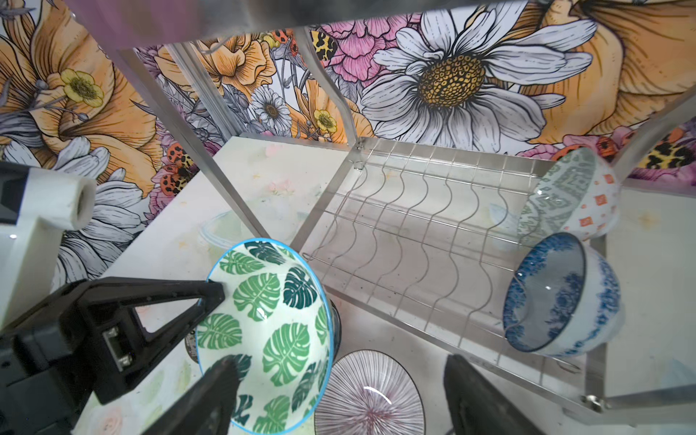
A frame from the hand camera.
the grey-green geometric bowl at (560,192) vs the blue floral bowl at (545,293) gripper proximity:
The blue floral bowl.
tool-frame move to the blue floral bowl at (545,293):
9.3 inches right, then 3.8 inches down, then 6.1 inches forward.
